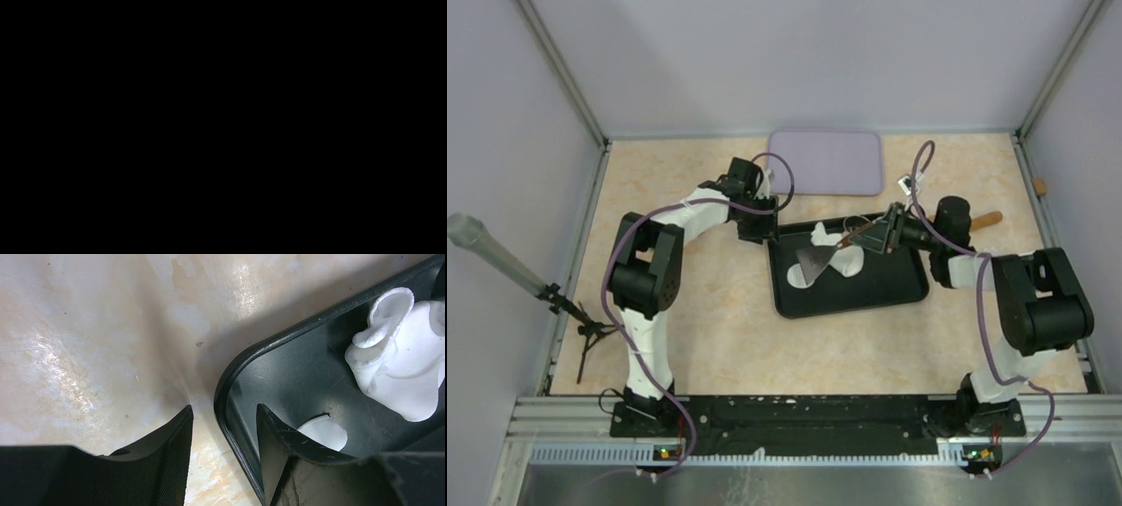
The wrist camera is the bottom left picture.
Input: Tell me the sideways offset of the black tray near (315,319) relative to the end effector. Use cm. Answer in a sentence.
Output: Lining my fingers up with the black tray near (315,319) takes a sideways move of 5.0 cm right.
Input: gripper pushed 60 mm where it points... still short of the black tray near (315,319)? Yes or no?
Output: no
